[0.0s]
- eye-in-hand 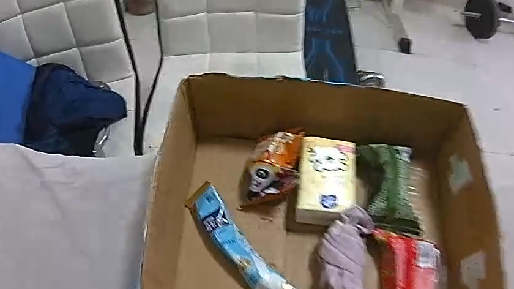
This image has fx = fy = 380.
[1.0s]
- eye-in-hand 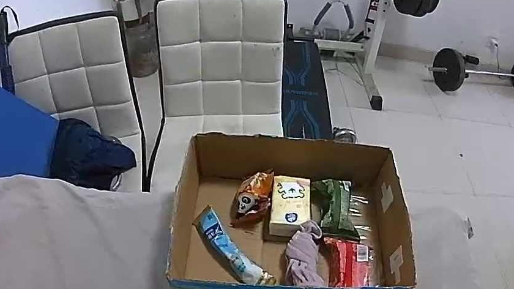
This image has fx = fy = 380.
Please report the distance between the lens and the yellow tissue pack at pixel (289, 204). 596 mm.
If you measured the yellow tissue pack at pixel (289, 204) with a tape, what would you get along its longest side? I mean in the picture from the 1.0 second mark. 101 mm.
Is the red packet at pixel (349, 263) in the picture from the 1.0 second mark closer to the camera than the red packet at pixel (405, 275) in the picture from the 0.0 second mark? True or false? False.
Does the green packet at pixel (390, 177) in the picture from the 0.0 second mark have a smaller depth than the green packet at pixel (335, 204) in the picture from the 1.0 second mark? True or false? True.
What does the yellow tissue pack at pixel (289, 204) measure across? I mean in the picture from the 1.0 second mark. 64 mm.
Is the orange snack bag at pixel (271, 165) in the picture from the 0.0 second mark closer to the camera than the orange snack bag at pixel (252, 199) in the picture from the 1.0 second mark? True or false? True.
